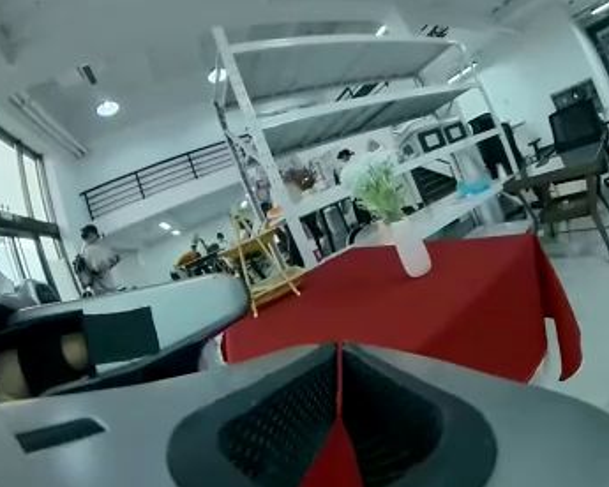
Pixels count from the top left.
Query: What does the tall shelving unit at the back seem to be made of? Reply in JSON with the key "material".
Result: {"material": "metal"}
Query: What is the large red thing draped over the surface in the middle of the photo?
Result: A red tablecloth
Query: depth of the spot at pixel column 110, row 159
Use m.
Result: 5.69
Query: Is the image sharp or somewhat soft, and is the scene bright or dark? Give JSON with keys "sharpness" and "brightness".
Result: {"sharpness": "somewhat soft", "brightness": "bright"}
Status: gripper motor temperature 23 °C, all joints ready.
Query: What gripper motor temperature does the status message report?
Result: 23 °C
